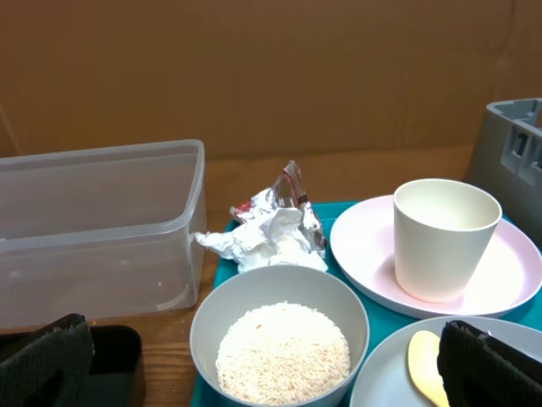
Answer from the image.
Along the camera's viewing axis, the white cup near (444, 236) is 25.9 cm out.
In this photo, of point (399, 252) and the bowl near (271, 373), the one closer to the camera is the bowl near (271, 373).
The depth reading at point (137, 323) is 31.9 cm.
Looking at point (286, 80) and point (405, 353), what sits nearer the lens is point (405, 353).
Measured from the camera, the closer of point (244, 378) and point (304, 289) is point (244, 378).
